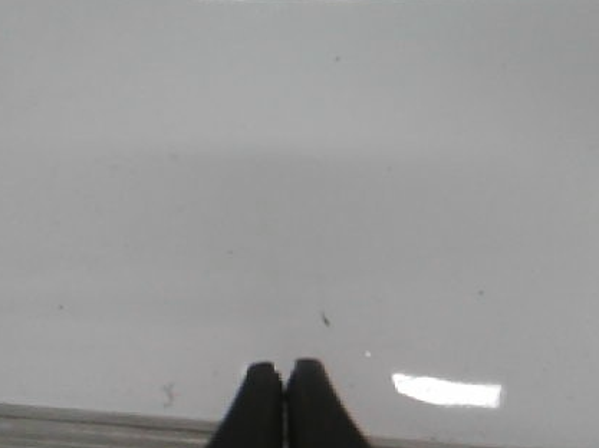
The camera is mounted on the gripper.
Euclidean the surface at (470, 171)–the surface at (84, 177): 107 mm
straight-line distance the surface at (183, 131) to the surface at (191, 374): 68 mm
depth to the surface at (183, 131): 196 mm
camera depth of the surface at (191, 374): 196 mm
